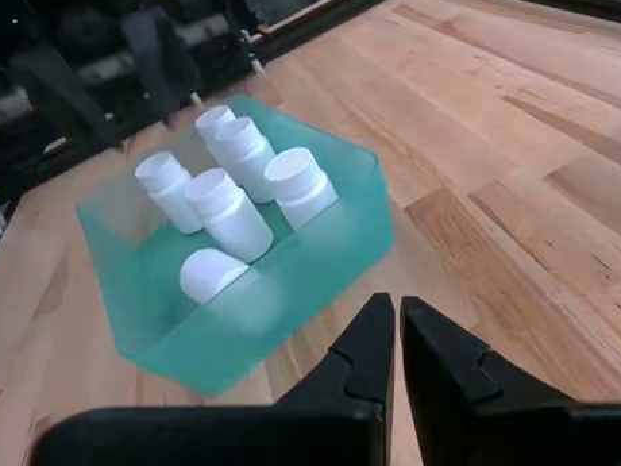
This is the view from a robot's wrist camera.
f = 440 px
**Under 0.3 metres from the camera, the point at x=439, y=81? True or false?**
false

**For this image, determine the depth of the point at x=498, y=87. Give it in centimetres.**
It's roughly 38.4 centimetres from the lens.

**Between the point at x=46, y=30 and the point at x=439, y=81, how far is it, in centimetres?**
Estimated: 33.3 centimetres.

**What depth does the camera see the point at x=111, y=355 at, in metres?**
Depth: 0.348 metres.

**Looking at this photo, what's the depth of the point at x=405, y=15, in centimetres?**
61.2 centimetres.

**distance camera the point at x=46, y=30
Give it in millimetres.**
I'd say 286 millimetres.

